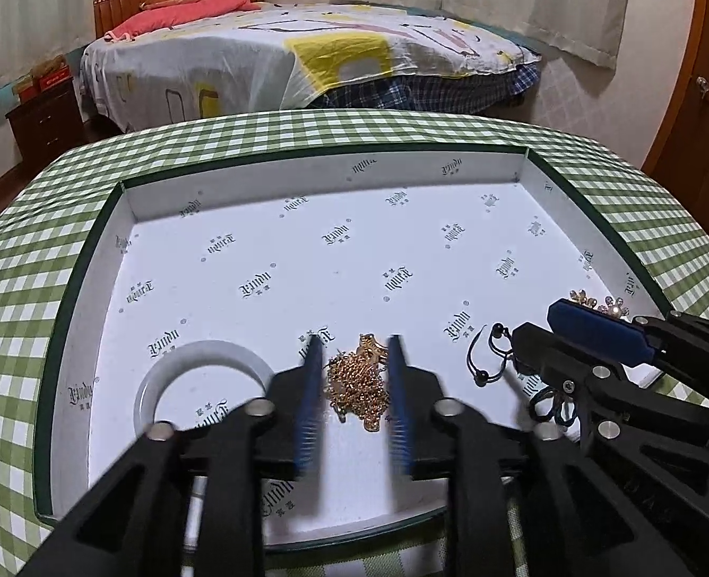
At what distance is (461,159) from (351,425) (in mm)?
208

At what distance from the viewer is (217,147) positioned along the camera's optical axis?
0.307 m

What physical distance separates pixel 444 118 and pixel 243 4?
1.981 m

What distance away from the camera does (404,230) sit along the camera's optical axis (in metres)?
0.206

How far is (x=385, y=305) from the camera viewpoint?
0.550ft

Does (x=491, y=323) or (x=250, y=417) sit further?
(x=491, y=323)

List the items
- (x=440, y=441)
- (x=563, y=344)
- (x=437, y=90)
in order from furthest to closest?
(x=437, y=90) > (x=563, y=344) > (x=440, y=441)

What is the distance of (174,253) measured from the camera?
18.2 cm

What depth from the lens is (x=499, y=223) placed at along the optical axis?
219 millimetres

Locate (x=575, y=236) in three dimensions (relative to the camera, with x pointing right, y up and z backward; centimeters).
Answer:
(17.0, 3.7, -20.8)

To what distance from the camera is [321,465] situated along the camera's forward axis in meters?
0.116

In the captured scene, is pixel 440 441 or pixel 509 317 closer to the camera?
pixel 440 441

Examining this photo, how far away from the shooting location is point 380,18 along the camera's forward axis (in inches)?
33.48

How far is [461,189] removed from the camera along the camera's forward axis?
0.243m

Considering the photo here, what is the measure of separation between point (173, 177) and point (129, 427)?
15.8 cm

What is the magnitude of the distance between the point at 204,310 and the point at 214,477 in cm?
11.6

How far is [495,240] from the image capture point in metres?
0.206

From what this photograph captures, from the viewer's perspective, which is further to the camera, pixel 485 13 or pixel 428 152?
pixel 485 13

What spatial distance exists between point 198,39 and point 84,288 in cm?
58.3

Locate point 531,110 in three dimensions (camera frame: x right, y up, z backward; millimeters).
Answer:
(914, 895, -1316)

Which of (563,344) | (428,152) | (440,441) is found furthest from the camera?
(428,152)

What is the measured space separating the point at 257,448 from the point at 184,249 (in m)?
0.154

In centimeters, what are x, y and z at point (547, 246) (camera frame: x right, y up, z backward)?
(14.0, 2.8, -20.7)
